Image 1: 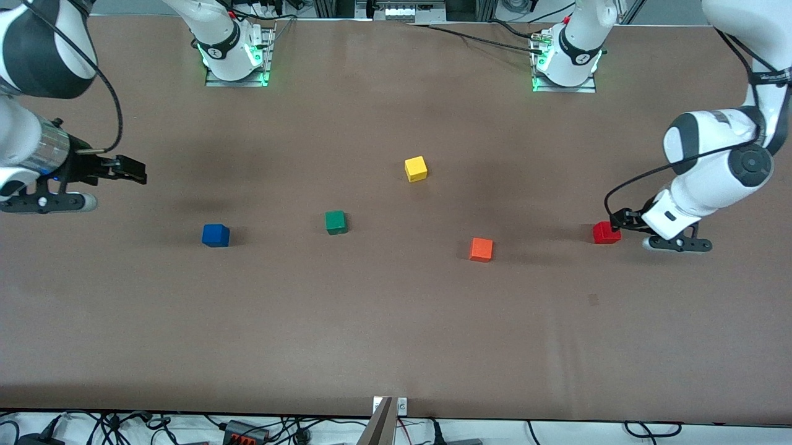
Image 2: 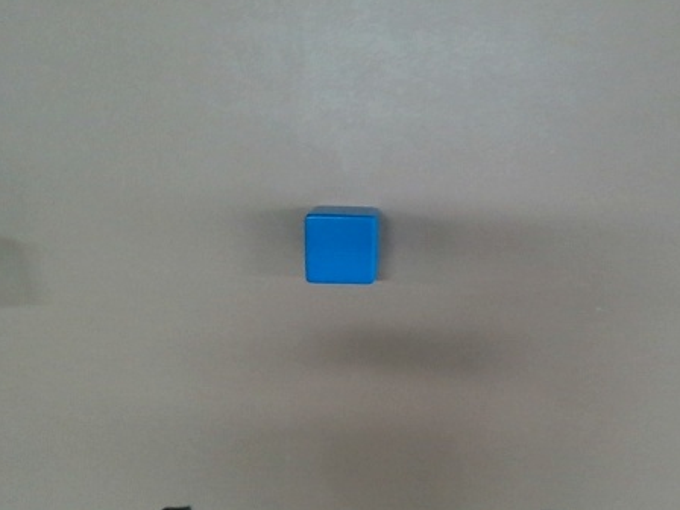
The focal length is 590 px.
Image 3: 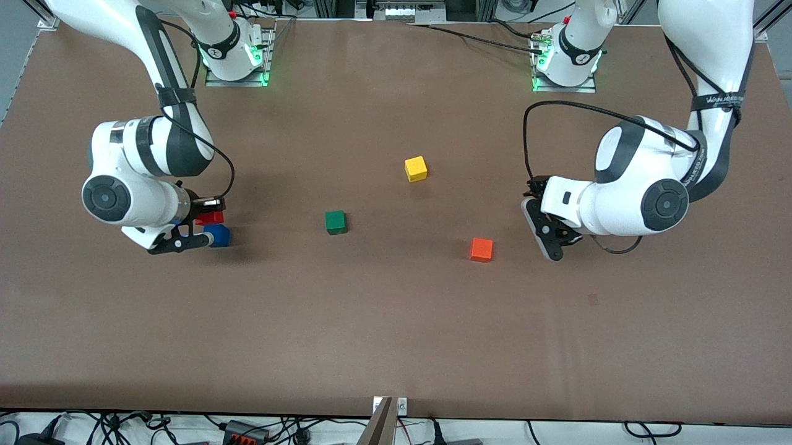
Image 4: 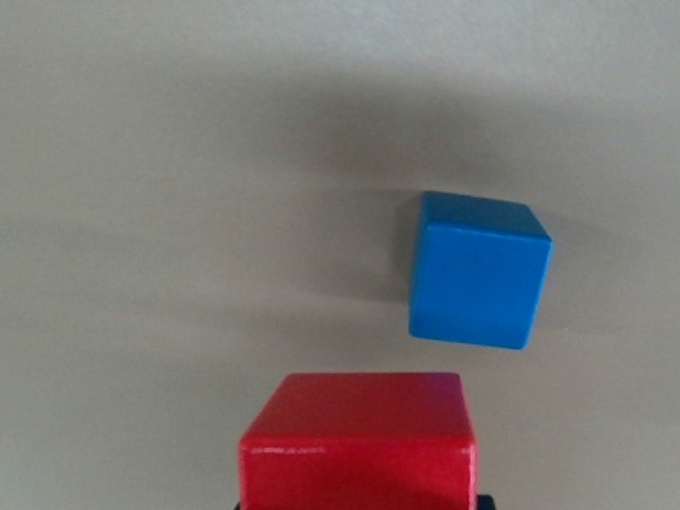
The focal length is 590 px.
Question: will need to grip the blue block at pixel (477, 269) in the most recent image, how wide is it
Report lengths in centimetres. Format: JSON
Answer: {"answer_cm": 5}

